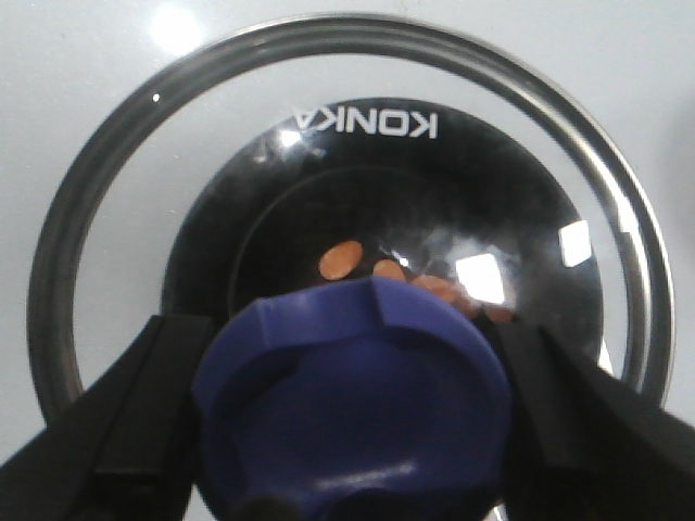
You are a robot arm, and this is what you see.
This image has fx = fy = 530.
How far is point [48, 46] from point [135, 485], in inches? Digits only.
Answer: 11.6
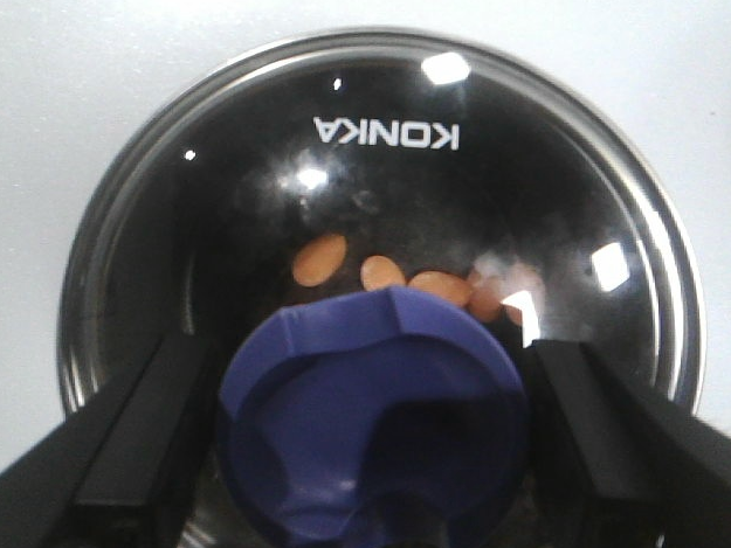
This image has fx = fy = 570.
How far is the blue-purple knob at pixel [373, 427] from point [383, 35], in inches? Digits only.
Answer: 4.4
